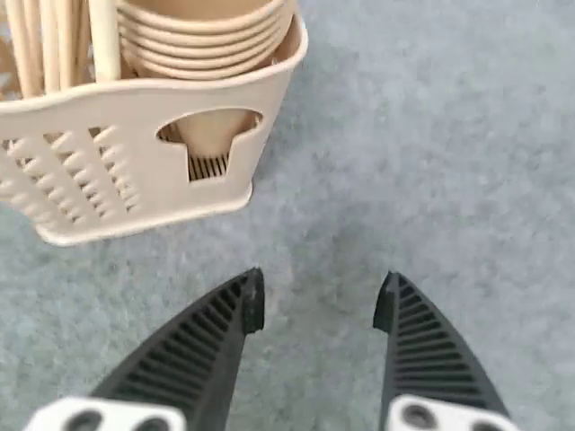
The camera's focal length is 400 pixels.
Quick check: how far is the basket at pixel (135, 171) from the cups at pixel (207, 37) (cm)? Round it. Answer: 8cm
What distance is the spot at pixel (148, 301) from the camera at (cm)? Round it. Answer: 26cm
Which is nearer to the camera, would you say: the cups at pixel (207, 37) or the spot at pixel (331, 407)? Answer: The cups at pixel (207, 37)
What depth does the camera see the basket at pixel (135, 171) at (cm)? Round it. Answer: 20cm
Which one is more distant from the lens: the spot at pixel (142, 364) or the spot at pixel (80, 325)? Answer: The spot at pixel (80, 325)
